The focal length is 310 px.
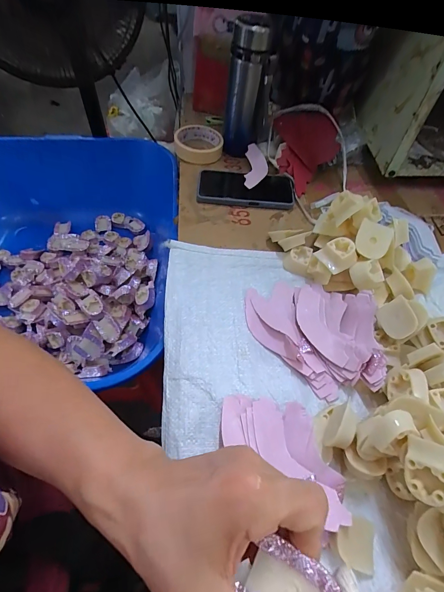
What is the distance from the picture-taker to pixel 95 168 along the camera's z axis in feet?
2.572

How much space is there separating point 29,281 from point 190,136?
441mm

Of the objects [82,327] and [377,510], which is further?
[82,327]

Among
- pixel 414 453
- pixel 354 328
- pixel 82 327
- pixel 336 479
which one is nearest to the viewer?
pixel 414 453

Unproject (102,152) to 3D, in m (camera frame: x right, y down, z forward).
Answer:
(-0.288, -0.345, 0.745)

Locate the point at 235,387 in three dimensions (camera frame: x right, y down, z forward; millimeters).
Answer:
(15, 102, 348)

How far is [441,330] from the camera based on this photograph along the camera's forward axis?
353 mm

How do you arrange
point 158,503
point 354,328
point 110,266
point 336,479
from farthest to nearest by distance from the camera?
point 110,266
point 354,328
point 336,479
point 158,503

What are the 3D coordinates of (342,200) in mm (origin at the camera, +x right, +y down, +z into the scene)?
(156, -124, 402)

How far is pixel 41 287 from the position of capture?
2.054 ft

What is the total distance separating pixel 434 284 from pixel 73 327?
58.1 cm

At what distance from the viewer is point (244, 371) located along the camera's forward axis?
359 millimetres

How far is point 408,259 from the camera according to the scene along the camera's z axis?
1.453 feet

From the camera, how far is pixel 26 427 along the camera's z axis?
20.6 centimetres

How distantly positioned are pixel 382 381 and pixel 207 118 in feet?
1.981

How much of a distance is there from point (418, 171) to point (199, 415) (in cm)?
52.1

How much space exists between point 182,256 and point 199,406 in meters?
0.208

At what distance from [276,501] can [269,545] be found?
0.038m

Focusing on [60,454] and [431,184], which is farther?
[431,184]

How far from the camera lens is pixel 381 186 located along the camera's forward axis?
1.860 feet

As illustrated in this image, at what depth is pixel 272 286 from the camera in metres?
0.430

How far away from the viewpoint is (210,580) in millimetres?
151

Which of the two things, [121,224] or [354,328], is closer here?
[354,328]
